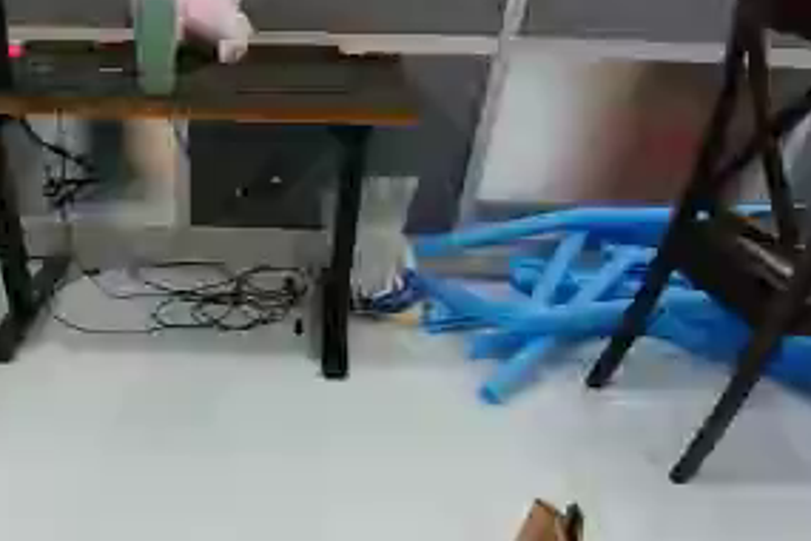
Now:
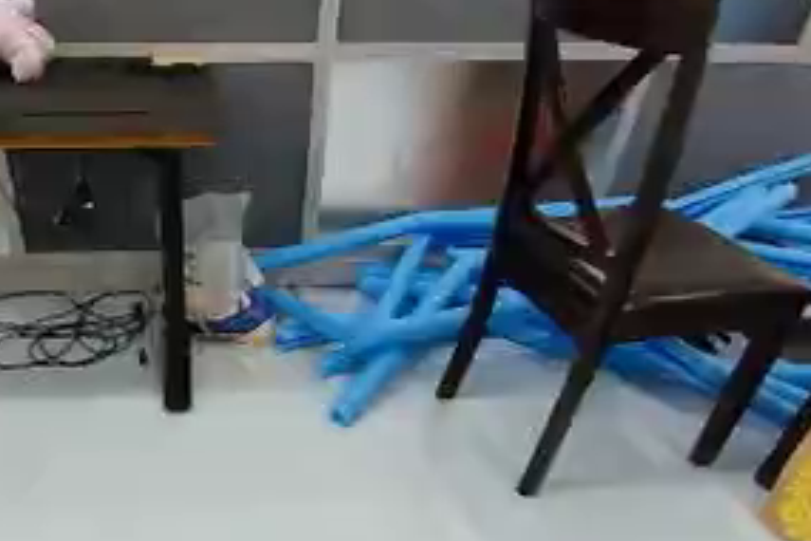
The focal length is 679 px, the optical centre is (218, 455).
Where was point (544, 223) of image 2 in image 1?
[730, 216]
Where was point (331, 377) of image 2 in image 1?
[478, 359]
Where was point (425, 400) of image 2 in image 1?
[574, 387]
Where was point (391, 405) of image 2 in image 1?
[541, 389]
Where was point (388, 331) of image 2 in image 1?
[543, 318]
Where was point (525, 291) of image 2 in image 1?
[698, 283]
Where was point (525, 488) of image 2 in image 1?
[678, 474]
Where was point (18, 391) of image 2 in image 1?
[185, 348]
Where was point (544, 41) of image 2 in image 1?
[749, 41]
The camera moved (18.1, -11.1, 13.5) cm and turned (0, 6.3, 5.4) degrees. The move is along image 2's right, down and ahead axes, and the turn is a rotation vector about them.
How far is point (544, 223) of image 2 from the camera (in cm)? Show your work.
Same point in image 1: (730, 216)
Lens distortion: small
Corrected for the turn = (730, 216) rotated by (0, -6.3, -5.4) degrees = (599, 192)
Disparity in x = 599 - 544 = 55 px
Pixels from centre = 599 - 218 = 381 px
Depth = (focal length * move right - pixels from centre * move ahead) / disparity = (679 * 18.1 - 381 * 13.5) / 55 = (12289.9 - 5143.5) / 55 = 7146.4 / 55 = 129.9 cm
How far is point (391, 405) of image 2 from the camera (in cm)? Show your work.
Same point in image 1: (541, 389)
Lens distortion: small
Corrected for the turn = (541, 389) rotated by (0, -6.3, -5.4) degrees = (447, 367)
Disparity in x = 447 - 391 = 56 px
Pixels from centre = 447 - 218 = 229 px
Depth = (focal length * move right - pixels from centre * move ahead) / disparity = (679 * 18.1 - 229 * 13.5) / 56 = (12289.9 - 3091.5) / 56 = 9198.4 / 56 = 164.3 cm
